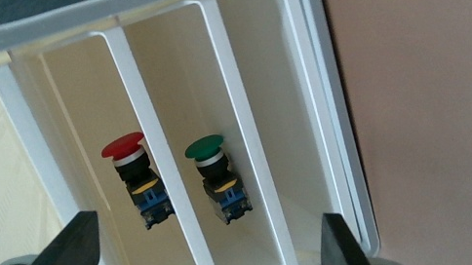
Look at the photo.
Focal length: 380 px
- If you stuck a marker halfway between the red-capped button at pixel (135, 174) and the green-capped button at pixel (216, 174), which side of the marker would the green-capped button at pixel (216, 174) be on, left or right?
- Right.
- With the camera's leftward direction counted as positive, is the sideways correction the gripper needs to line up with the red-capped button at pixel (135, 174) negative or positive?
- Positive.
